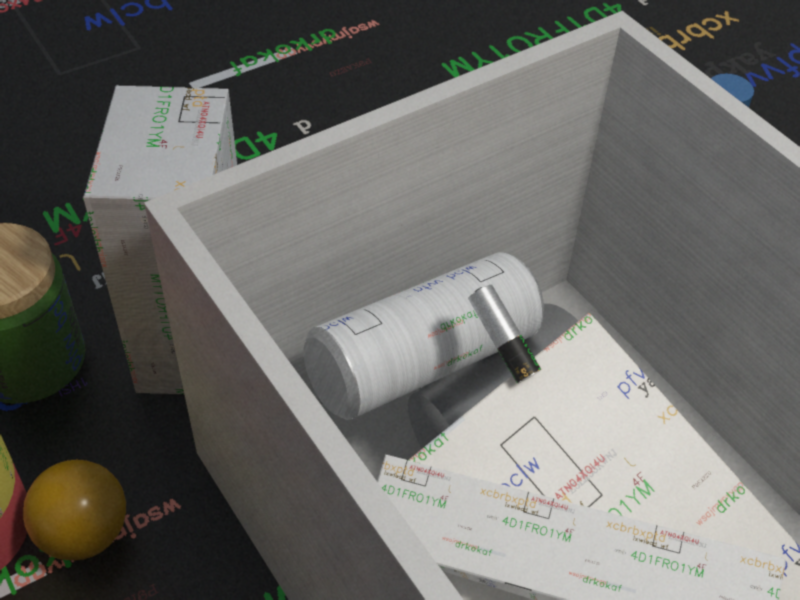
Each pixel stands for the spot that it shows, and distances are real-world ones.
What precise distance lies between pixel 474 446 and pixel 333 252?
0.14 m

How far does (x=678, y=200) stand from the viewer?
643mm

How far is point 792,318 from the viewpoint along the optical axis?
1.970 feet

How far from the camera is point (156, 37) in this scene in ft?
3.17

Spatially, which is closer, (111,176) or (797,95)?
(111,176)

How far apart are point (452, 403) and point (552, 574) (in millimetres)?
153

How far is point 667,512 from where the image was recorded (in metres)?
0.54

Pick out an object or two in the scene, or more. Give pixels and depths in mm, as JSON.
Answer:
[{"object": "ball", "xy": [74, 510], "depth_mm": 602}, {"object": "battery", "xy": [504, 333], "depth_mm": 543}]

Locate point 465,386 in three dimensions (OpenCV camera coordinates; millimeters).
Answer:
(38, 50, 631)

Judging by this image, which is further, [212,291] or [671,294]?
[671,294]

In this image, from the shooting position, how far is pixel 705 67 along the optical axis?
3.146 ft

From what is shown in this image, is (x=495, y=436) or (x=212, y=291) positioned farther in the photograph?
(x=495, y=436)

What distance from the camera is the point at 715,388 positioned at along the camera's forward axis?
0.69 meters

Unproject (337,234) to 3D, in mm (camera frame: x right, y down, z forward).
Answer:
(-34, -36, 603)

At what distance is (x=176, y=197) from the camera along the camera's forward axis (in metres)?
0.53

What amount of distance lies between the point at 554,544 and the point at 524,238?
26.8cm

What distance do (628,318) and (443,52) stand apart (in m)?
0.34

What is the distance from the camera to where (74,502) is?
603mm
